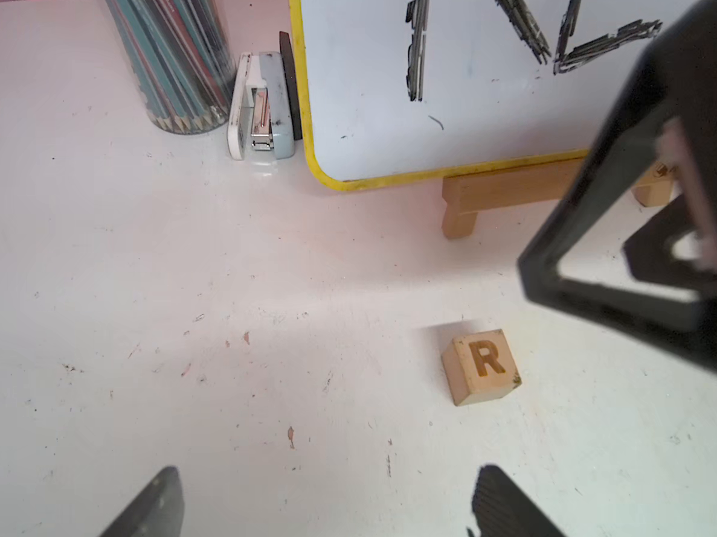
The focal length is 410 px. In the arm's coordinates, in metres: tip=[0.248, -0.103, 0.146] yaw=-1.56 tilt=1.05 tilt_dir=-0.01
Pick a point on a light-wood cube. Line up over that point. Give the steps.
Light-wood cube: at (477, 356)
Going straight down, the gripper lands at: (319, 521)
Offset right in the image ~ 0.084 m
Offset up in the image ~ 0.070 m
Image right, in the arm's axes = (cos(yaw), sin(yaw)) = (cos(-1.56), sin(-1.56)) = (0.011, -1.000)
Image up, in the arm's axes = (-sin(yaw), cos(yaw)) = (1.000, 0.011)
Move = offset right * image right + offset up * image up = 0.084 * (0.011, -1.000) + 0.070 * (1.000, 0.011) = (0.071, -0.083) m
New position = tip + move = (0.248, -0.103) + (0.071, -0.083) = (0.319, -0.186) m
Distance to move = sqrt(0.071**2 + (-0.083)**2) = 0.109 m
Lined up already (within 0.02 m)? 0.109 >= 0.02, so no
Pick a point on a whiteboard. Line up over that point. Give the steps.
Whiteboard: at (501, 112)
Going straight down, the gripper lands at: (319, 521)
Offset right in the image ~ 0.104 m
Offset up in the image ~ 0.190 m
Image right, in the arm's axes = (cos(yaw), sin(yaw)) = (cos(-1.56), sin(-1.56)) = (0.011, -1.000)
Image up, in the arm's axes = (-sin(yaw), cos(yaw)) = (1.000, 0.011)
Move = offset right * image right + offset up * image up = 0.104 * (0.011, -1.000) + 0.190 * (1.000, 0.011) = (0.191, -0.102) m
New position = tip + move = (0.248, -0.103) + (0.191, -0.102) = (0.439, -0.205) m
Distance to move = sqrt(0.191**2 + (-0.102)**2) = 0.217 m
Lined up already (within 0.02 m)? 0.217 >= 0.02, so no
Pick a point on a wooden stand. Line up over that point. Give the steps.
Wooden stand: at (489, 190)
Going straight down, the gripper lands at: (319, 521)
Offset right in the image ~ 0.101 m
Offset up in the image ~ 0.159 m
Image right, in the arm's axes = (cos(yaw), sin(yaw)) = (cos(-1.56), sin(-1.56)) = (0.011, -1.000)
Image up, in the arm's axes = (-sin(yaw), cos(yaw)) = (1.000, 0.011)
Move = offset right * image right + offset up * image up = 0.101 * (0.011, -1.000) + 0.159 * (1.000, 0.011) = (0.160, -0.099) m
New position = tip + move = (0.248, -0.103) + (0.160, -0.099) = (0.408, -0.202) m
Distance to move = sqrt(0.160**2 + (-0.099)**2) = 0.188 m
Lined up already (within 0.02 m)? 0.188 >= 0.02, so no
